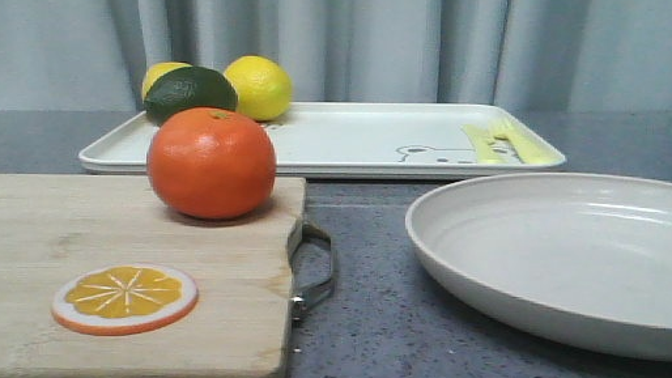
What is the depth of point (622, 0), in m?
0.761
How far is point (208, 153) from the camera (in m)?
0.328
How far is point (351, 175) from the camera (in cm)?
48.1
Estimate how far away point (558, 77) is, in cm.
80.0
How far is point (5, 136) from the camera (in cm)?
78.2
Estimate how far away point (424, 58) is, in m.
0.734
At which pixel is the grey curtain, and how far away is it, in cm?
(526, 41), 73.5 cm
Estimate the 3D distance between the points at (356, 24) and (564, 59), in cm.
26.1
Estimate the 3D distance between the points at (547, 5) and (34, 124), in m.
0.616
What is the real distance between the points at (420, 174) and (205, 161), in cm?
19.6
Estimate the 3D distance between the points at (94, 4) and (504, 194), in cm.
54.4
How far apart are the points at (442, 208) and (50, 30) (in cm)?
55.9
